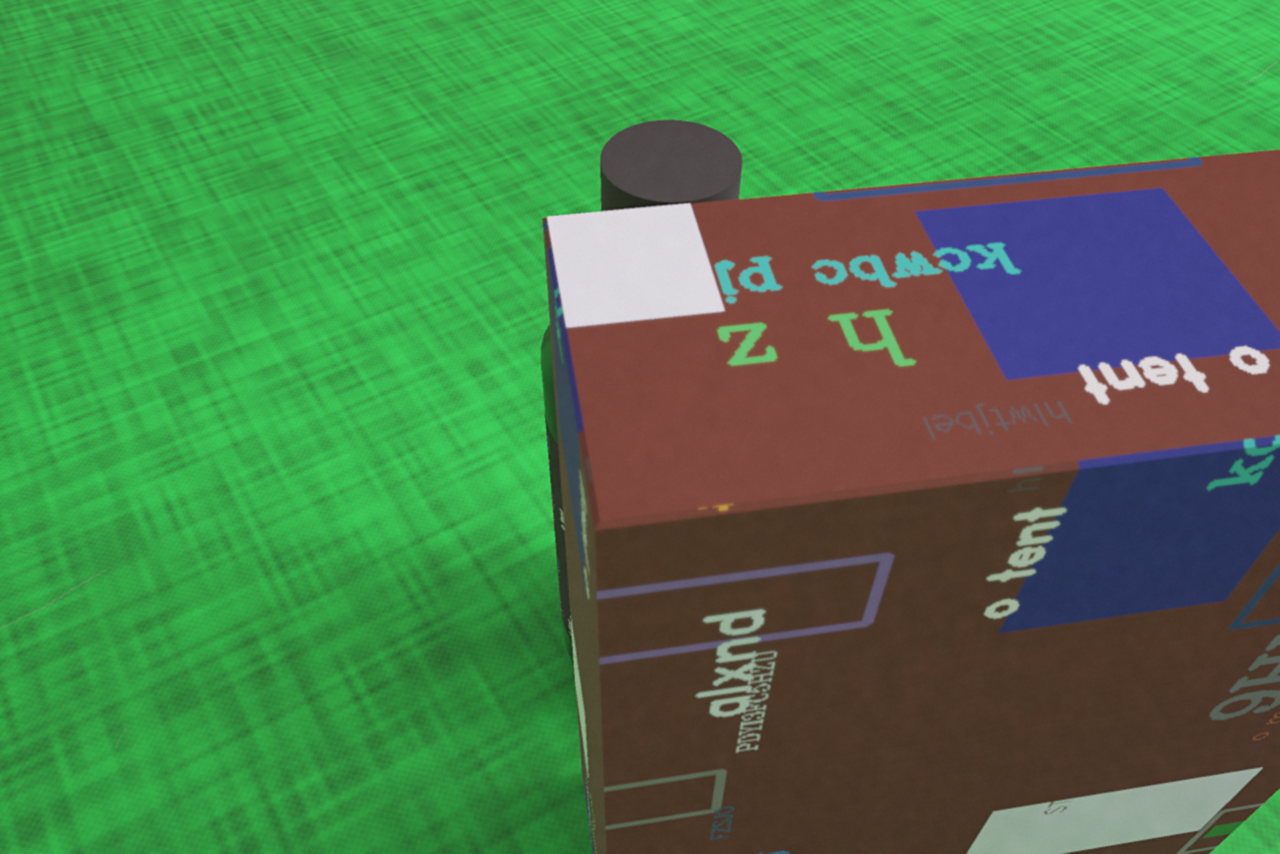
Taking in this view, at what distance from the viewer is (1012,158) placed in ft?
1.794

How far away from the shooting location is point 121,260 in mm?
487

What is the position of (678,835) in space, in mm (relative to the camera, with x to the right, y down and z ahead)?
(8, 80, 210)

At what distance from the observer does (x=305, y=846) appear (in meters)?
0.312

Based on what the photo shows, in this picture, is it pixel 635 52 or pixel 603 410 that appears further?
pixel 635 52

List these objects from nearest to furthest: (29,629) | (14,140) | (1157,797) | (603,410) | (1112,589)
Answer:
(603,410), (1112,589), (1157,797), (29,629), (14,140)

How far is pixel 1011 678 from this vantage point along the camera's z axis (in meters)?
0.182

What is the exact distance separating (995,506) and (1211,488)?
1.26 inches

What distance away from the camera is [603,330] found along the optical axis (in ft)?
0.507

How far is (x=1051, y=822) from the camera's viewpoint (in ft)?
0.789

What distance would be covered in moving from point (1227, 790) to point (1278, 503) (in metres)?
0.123

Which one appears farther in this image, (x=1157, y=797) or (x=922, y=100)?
(x=922, y=100)

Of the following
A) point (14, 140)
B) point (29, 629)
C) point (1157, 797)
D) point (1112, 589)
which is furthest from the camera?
point (14, 140)

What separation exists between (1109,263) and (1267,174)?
4.1cm

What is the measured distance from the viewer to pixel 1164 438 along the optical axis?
14.2cm

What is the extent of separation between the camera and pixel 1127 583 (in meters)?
0.164

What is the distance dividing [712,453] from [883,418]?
2.4cm

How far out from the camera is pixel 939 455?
140 millimetres

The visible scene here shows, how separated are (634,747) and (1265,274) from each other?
0.124m

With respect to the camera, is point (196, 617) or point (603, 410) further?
point (196, 617)

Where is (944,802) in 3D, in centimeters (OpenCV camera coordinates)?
(6.2, 7.7, 22.0)

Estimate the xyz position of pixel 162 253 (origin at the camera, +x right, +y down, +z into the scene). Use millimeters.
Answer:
(-217, -79, 490)

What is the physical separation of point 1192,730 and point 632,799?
11.3 centimetres
